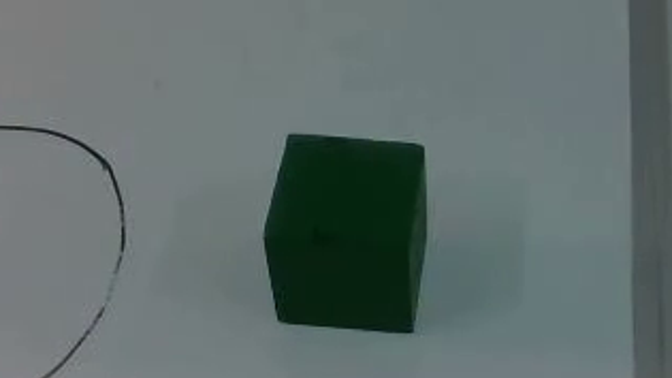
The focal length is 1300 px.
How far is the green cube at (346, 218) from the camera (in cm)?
46.7
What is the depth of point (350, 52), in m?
0.567
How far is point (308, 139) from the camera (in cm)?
45.9
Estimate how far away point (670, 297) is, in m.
0.477
